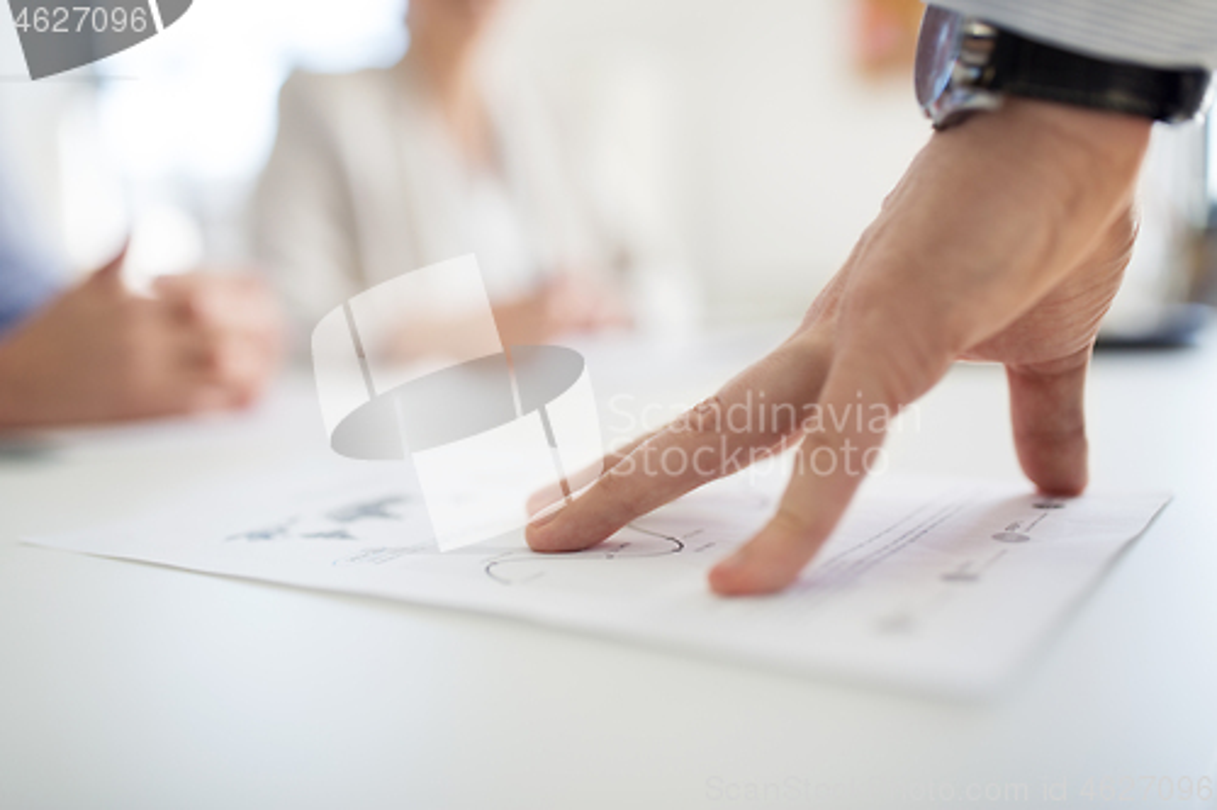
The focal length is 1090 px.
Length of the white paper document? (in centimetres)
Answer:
27.0cm
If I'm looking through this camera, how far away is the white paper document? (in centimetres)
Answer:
27.5cm
